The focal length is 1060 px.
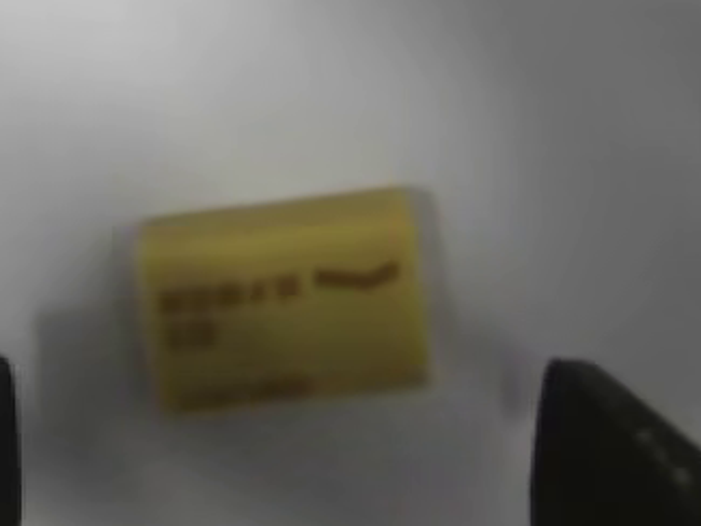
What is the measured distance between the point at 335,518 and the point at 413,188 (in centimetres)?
4.6

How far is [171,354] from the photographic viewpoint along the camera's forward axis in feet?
0.401

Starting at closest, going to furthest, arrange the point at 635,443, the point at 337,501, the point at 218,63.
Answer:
the point at 635,443, the point at 218,63, the point at 337,501

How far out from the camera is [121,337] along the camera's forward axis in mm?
132

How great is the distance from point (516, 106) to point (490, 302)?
0.081 feet

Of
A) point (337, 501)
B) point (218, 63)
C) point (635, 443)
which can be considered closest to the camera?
point (635, 443)

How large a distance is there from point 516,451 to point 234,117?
5.6cm

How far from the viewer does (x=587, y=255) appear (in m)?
0.133

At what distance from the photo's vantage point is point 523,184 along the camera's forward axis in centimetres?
12.9

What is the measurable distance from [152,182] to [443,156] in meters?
0.035

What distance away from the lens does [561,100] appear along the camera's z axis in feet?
0.412

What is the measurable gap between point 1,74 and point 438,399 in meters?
0.067

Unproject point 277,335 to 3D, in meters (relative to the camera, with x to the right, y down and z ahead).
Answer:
(-0.008, 0.008, 0.122)

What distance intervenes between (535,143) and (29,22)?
61 mm

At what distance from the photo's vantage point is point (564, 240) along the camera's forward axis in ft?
0.432

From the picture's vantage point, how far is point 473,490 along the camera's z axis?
0.143 m

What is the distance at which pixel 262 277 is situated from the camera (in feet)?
0.393

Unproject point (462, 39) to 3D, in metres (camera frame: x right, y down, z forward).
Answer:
(0.013, -0.026, 0.122)

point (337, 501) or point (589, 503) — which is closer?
point (589, 503)

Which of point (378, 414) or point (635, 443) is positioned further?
point (378, 414)

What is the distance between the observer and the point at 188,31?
11.9cm

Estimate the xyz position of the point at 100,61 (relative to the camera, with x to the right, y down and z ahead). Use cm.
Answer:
(-2.9, -2.3, 12.0)

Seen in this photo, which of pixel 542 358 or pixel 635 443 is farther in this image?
pixel 542 358
